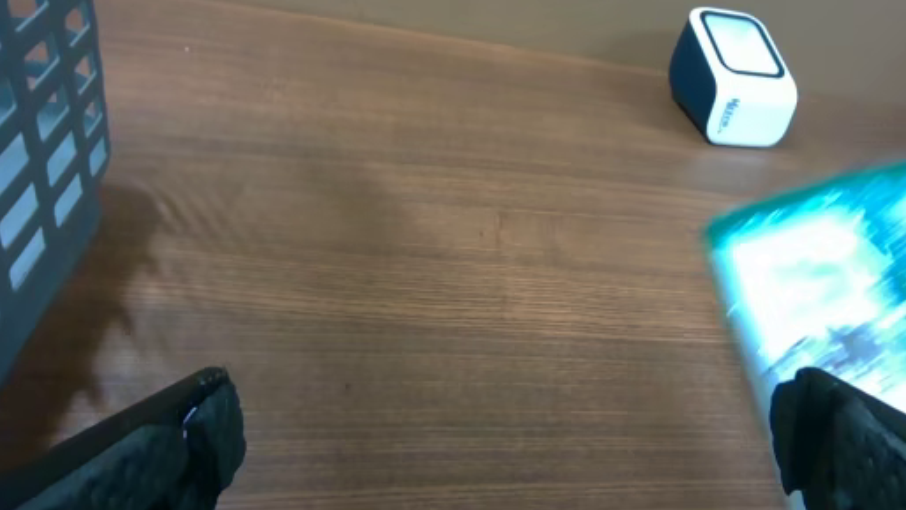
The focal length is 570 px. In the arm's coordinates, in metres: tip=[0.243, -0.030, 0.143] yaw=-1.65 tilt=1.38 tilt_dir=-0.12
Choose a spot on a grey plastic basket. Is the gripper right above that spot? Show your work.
Grey plastic basket: pixel (30, 147)
Going straight down, the gripper lands: below the picture
Error right in the picture ≈ -0.185 m
Error up in the picture ≈ 0.140 m
Picture right, in the arm's axes = (cos(yaw), sin(yaw)) = (cos(-1.65), sin(-1.65)) = (-0.079, -0.997)
Picture up, in the arm's axes = (-sin(yaw), cos(yaw)) = (0.997, -0.079)
Move = error right * picture right + error up * picture up = -0.185 * (-0.079, -0.997) + 0.140 * (0.997, -0.079) = (0.154, 0.173) m
Goal = tip + move = (0.243, -0.030) + (0.154, 0.173) = (0.397, 0.143) m
Distance to move = sqrt(0.154^2 + 0.173^2) = 0.232 m
Lined up (within 0.02 m)? 0.232 >= 0.02, so no
